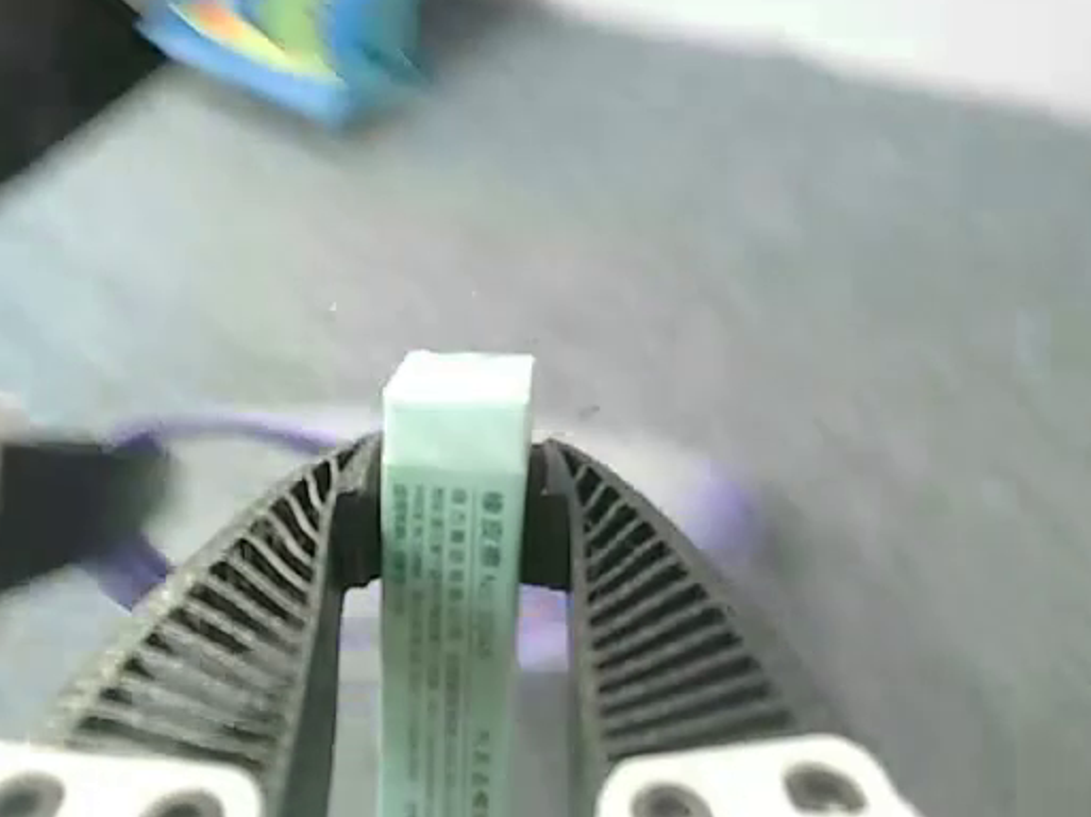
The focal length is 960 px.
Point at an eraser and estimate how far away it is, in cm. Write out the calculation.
Pixel: (458, 403)
Edges: (383, 584), (517, 589)
Size in the image = √((517 - 383)² + (589 - 584)²) = 134 px
Physical size ≈ 1.7 cm
Distance from the camera = focal length · physical size / size in the image = 960 · 1.7 / 134 = 12.2 cm
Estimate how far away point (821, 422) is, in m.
0.375
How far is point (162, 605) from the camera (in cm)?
9.4
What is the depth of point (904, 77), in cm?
50.1
